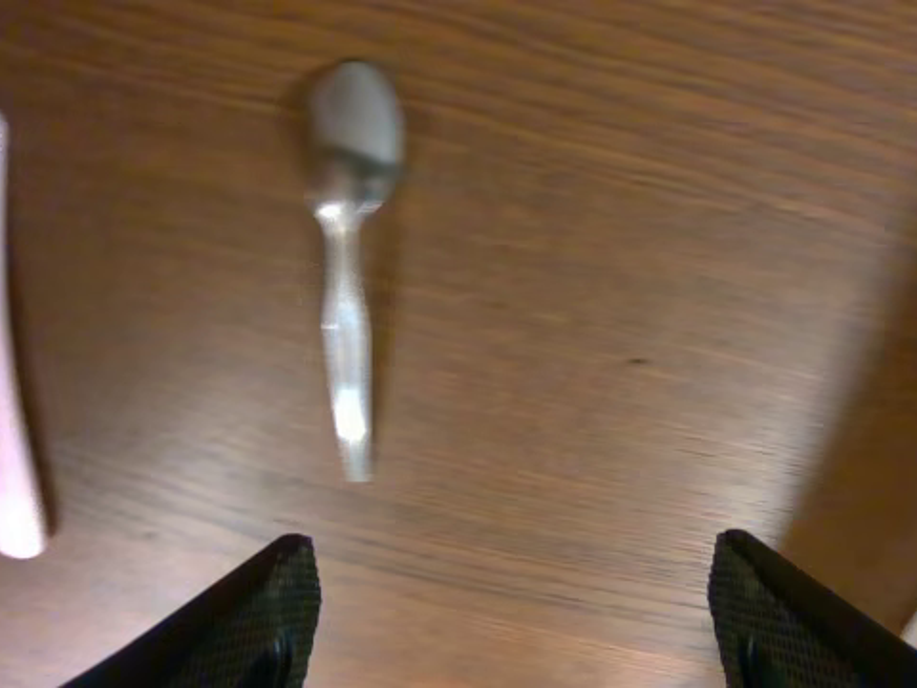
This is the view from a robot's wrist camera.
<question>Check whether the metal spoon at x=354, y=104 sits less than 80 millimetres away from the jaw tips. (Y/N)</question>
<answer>N.</answer>
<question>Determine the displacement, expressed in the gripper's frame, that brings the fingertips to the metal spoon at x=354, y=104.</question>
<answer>46 millimetres to the left / 57 millimetres up / 114 millimetres forward.</answer>
